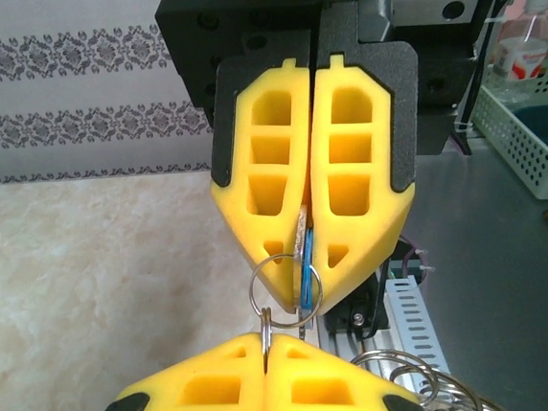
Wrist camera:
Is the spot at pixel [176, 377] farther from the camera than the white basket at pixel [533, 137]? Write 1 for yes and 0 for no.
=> 0
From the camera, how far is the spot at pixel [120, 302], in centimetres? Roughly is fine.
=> about 48 cm
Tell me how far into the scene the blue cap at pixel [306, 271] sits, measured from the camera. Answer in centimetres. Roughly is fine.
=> about 9 cm
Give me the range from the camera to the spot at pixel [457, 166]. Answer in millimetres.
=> about 655 mm
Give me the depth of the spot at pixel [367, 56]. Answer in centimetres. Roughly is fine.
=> about 10 cm
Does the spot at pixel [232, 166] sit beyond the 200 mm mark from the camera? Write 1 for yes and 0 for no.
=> 0
